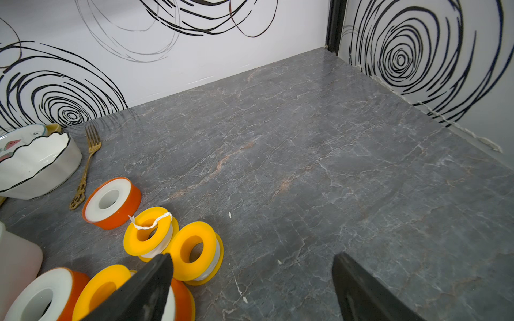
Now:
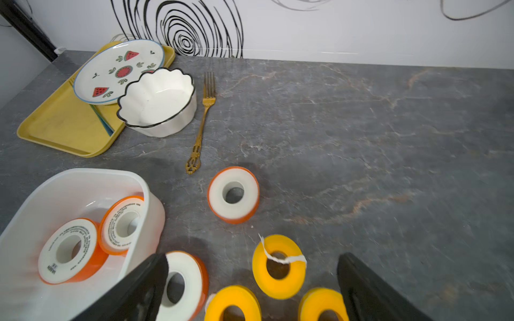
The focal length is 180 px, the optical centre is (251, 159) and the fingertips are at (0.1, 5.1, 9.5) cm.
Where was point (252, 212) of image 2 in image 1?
[127, 204]
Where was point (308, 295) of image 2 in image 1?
[175, 236]
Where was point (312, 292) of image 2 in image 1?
[178, 232]
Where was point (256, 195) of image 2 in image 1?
[130, 190]
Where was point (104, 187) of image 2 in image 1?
out of view
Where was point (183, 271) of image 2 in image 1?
[53, 285]
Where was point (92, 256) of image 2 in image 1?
out of view
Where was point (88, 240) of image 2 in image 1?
out of view
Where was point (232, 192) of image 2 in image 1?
[110, 200]
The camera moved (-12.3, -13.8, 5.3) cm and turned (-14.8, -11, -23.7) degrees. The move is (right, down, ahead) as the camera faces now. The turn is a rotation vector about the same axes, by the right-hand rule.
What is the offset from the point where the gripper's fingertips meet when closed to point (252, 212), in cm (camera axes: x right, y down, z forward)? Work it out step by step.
In image 1: (127, 204)
Lens distortion: small
With the camera's turn undone = (127, 204) rotated by (14.8, 11, 23.7) degrees = (174, 114)
Disparity in y = 114 - 212 = -98 px
Pixels from centre = 114 - 159 = -45 px
Depth = (focal length * move down - pixels from centre * move ahead) / disparity = (180 * (-13.8) - (-45) * 5.3) / (-98) = (-2484 - (-238.5)) / (-98) = -2245.5 / (-98) = 22.9 cm
Right of the camera: about 0.1 cm
Down from the camera: about 6.2 cm
From the fingertips = (right, down, depth) - fingertips = (0.1, 6.2, 22.9) - (0.1, 5.1, 9.5) = (0.0, 1.1, 13.4) cm
Between the fingers? no
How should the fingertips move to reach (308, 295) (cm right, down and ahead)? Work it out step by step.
In image 1: (175, 236)
Lens distortion: small
With the camera's turn undone = (175, 236) rotated by (14.8, 11, 23.7) degrees = (203, 158)
Disparity in y = 158 - 295 = -137 px
Pixels from centre = 158 - 159 = -1 px
Depth = (focal length * move down - pixels from centre * move ahead) / disparity = (180 * (-13.8) - (-1) * 5.3) / (-137) = (-2484 - (-5.3)) / (-137) = -2478.7 / (-137) = 18.1 cm
Right of the camera: about 5.7 cm
Down from the camera: about 12.8 cm
From the fingertips = (right, down, depth) - fingertips = (5.7, 12.8, 18.1) - (0.1, 5.1, 9.5) = (5.6, 7.7, 8.6) cm
Between the fingers? no
